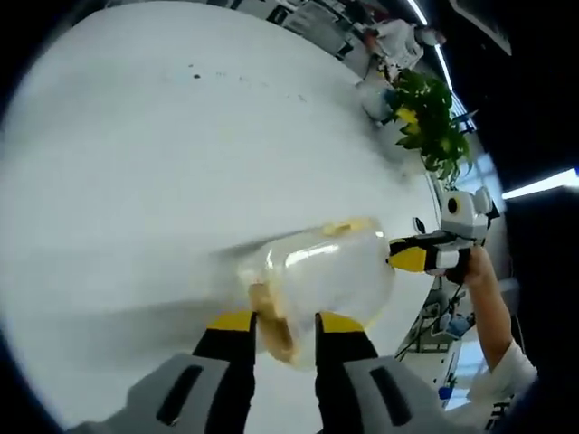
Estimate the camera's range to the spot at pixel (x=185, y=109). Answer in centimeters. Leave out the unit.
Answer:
17.8
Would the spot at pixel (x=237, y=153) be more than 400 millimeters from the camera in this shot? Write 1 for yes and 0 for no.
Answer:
0
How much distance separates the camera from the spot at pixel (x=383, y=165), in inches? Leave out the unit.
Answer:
19.3
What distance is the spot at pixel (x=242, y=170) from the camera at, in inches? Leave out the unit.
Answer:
8.2
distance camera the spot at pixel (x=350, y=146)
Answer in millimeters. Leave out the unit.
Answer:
385
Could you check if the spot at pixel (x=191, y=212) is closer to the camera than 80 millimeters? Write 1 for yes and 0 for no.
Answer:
0
